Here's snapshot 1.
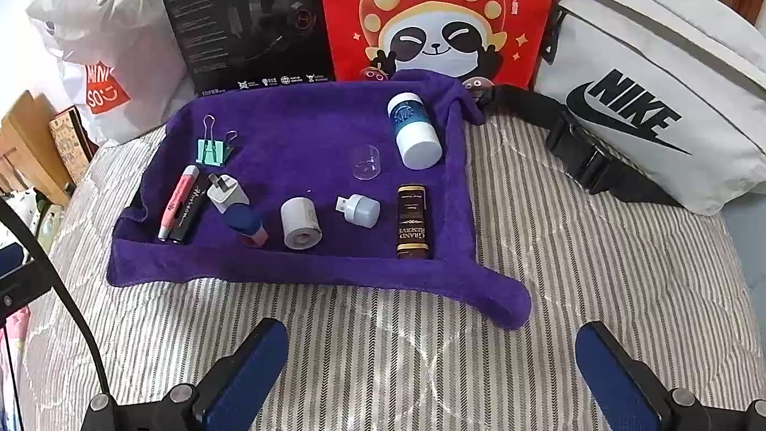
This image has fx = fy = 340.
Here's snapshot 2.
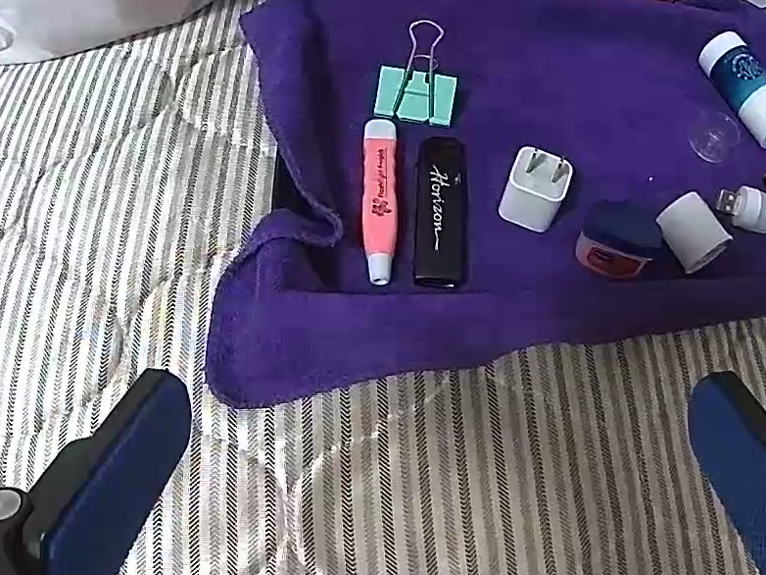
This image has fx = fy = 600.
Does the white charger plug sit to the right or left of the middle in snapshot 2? right
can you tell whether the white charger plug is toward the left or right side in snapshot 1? left
